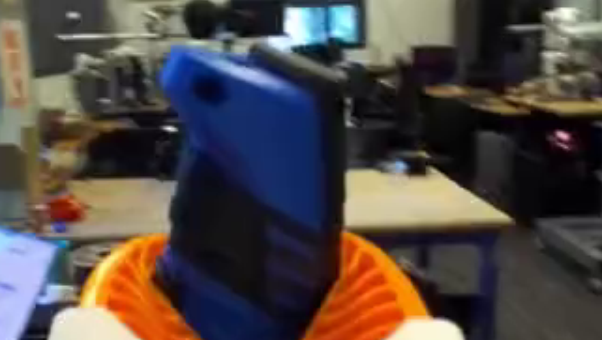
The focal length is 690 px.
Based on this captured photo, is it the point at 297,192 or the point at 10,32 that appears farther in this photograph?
the point at 10,32

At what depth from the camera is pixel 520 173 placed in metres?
5.251

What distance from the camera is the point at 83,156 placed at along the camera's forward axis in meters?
4.080

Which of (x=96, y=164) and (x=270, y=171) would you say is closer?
(x=270, y=171)

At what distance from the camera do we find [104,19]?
5.756 meters

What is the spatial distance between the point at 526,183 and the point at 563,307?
5.910ft

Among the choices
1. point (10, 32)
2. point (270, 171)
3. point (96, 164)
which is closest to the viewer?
point (270, 171)

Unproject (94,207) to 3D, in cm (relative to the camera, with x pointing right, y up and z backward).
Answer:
(-78.1, -14.2, -253.5)

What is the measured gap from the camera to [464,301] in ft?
8.164

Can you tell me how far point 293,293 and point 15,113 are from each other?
102.43 inches

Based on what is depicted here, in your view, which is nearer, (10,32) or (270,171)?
(270,171)

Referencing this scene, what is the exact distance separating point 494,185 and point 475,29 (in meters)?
2.137

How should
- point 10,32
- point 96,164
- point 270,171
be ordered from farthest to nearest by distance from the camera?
1. point 96,164
2. point 10,32
3. point 270,171

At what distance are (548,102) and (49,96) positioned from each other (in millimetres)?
3927

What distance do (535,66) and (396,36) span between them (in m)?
1.359

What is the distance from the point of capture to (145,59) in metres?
5.452

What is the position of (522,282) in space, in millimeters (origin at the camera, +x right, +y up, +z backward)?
(1219, -629, -3912)

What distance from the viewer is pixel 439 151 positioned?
21.698 ft

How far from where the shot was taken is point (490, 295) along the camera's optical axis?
2.472m

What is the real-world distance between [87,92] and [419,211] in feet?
11.530

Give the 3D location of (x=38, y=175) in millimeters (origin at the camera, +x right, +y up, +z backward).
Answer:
(-973, -20, -2468)

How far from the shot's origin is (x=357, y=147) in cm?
652.7

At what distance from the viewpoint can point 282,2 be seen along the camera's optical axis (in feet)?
21.440
